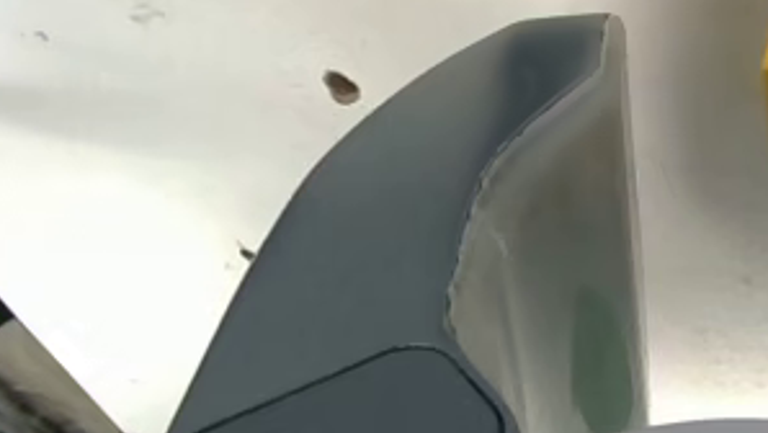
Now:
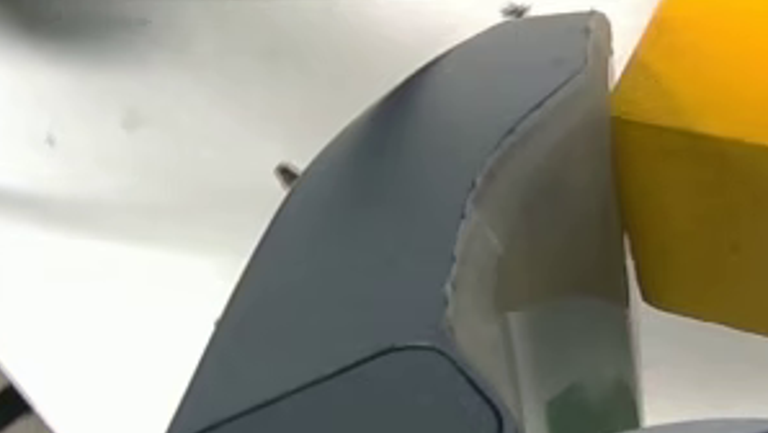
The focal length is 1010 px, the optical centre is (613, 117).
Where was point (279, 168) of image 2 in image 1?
[329, 75]
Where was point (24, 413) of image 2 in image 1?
[12, 320]
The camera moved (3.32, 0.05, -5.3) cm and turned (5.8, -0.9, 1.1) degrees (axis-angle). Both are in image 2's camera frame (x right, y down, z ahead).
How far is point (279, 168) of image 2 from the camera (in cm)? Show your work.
Match in image 1: (329, 75)
Lens distortion: small
With the camera's turn undone = (329, 75) rotated by (-5.8, 0.9, -1.1) degrees = (346, 183)
Parallax in x = 346 - 279 = 67 px
Pixels from centre = 346 - 613 = -267 px
Depth = (focal length * move right - pixels from centre * move ahead) / parallax = (1010 * 3.32 - (-267) * (-5.3)) / 67 = (3353.2 - 1415.1) / 67 = 1938.1 / 67 = 28.9 cm
